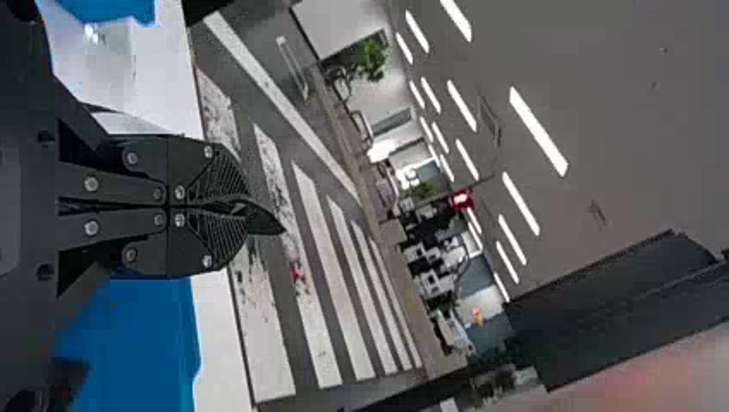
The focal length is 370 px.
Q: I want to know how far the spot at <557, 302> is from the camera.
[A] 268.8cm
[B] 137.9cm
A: B
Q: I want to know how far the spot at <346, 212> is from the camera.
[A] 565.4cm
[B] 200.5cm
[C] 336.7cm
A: A
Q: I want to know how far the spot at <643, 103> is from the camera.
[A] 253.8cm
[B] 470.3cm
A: A
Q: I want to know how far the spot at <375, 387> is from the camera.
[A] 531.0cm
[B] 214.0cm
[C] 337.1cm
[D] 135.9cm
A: C
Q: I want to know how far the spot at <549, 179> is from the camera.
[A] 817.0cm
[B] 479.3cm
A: B
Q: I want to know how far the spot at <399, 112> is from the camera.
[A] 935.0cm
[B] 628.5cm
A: A
